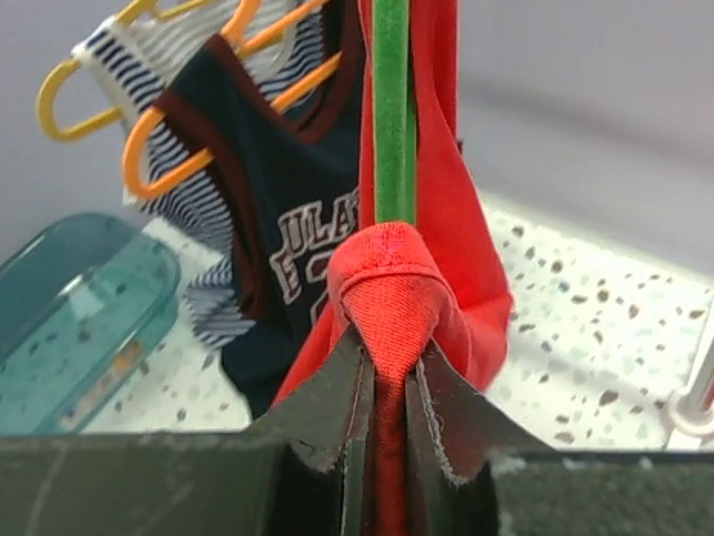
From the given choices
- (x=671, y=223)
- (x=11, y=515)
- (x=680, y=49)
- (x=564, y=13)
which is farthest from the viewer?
(x=671, y=223)

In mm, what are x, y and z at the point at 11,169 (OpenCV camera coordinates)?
(-442, -126, 795)

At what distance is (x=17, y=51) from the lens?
0.737 metres

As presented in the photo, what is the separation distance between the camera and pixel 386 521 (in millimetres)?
100

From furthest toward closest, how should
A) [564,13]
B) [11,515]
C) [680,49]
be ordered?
[564,13], [680,49], [11,515]

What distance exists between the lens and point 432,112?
137 millimetres

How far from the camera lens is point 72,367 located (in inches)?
32.52

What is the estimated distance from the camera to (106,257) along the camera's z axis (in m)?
0.919

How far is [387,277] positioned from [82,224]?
860 mm

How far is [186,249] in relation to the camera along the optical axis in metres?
0.915

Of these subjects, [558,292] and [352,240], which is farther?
[558,292]

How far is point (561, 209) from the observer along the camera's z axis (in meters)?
0.847

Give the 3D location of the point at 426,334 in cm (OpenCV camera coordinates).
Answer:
(1.3, 1.3, 11.7)

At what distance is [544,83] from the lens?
710 millimetres

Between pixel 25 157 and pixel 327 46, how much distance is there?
0.481 m

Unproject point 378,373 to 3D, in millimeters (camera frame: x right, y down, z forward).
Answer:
(4, 19, 109)

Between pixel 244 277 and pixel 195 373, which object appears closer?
pixel 244 277

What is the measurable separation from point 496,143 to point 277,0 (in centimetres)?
37.9

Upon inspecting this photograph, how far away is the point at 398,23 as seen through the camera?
11.8cm

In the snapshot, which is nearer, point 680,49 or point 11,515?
point 11,515

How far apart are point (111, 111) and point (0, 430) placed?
0.468 m

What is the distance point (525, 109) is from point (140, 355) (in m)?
0.586

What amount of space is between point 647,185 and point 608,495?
0.784 metres
